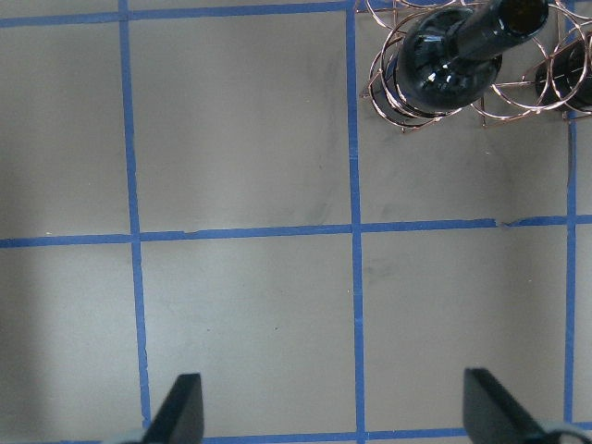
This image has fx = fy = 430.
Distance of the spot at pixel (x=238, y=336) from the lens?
0.480m
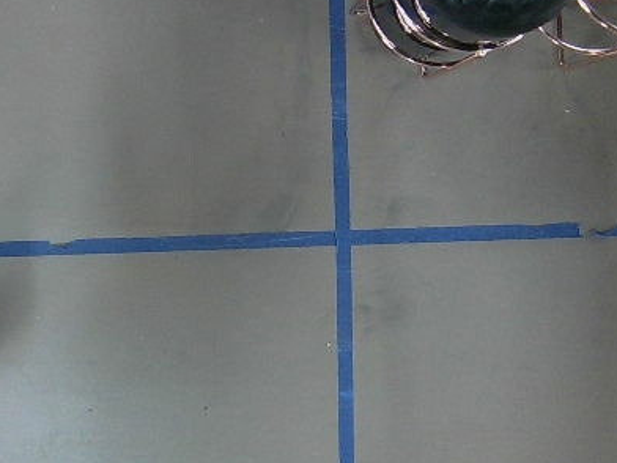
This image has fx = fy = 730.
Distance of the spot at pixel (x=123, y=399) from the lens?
0.472m
